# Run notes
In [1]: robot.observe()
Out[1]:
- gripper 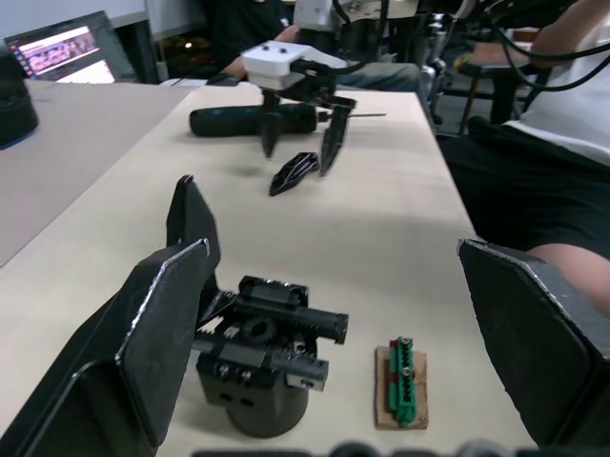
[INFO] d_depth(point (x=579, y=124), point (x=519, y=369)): 0.72 m
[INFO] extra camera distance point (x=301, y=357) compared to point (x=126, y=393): 0.10 m
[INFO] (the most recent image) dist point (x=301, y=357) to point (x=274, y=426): 0.05 m
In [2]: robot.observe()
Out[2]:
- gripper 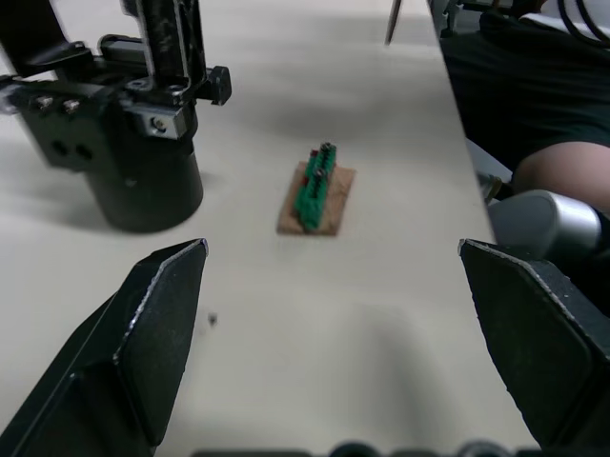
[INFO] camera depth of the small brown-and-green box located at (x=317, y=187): 0.17 m
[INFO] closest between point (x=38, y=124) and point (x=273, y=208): point (x=38, y=124)
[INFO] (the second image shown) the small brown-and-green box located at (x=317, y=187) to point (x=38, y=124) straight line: 0.11 m
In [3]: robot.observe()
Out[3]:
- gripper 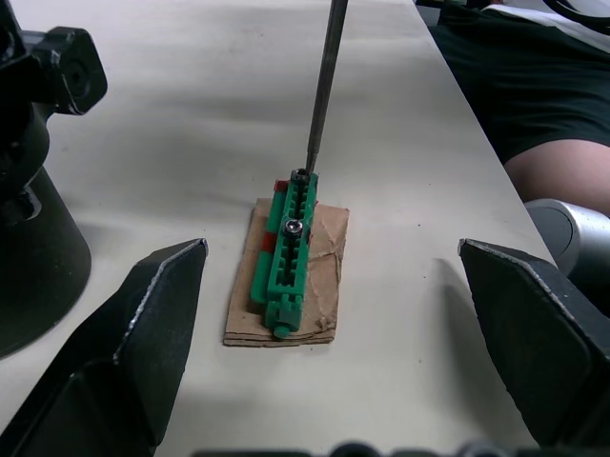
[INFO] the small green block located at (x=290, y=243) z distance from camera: 0.10 m
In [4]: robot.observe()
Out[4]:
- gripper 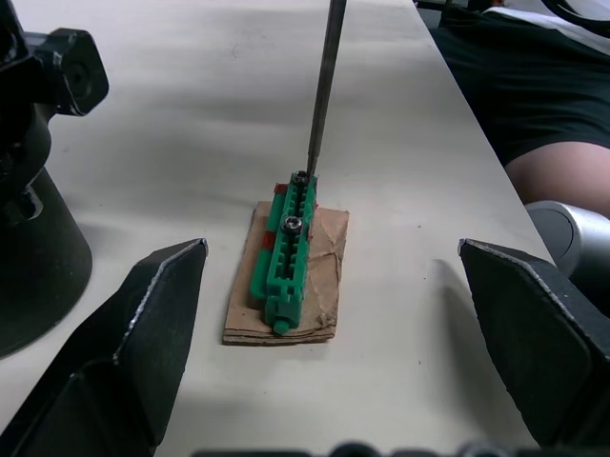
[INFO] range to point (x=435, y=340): 0.09 m
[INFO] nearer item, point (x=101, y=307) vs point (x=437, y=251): point (x=101, y=307)
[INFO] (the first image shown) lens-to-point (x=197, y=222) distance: 0.15 m
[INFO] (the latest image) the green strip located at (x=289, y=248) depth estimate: 0.10 m
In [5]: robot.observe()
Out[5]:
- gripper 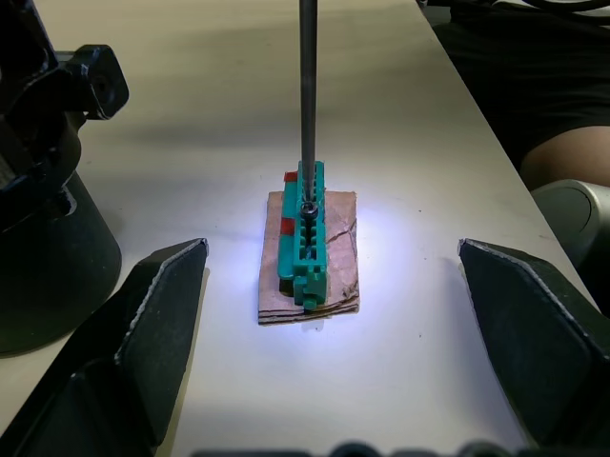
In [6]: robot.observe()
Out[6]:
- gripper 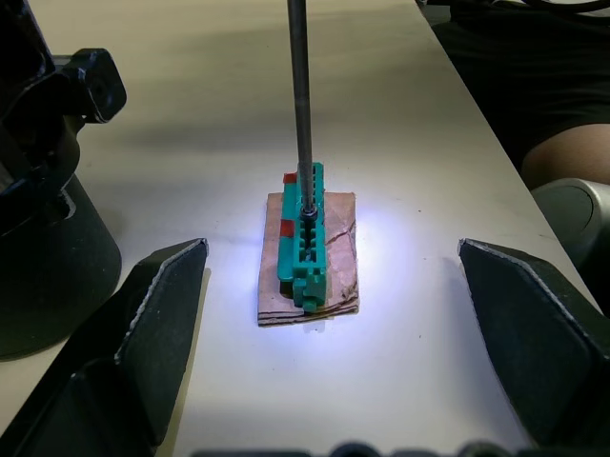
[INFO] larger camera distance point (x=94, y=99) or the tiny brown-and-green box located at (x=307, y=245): the tiny brown-and-green box located at (x=307, y=245)
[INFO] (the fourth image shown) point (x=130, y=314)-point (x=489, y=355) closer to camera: point (x=130, y=314)
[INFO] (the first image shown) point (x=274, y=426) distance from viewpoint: 0.19 m
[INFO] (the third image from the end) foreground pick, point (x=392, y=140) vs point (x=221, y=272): point (x=221, y=272)
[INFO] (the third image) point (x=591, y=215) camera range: 0.27 m
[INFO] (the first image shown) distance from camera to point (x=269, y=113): 0.39 m
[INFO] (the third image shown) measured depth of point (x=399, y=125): 0.16 m
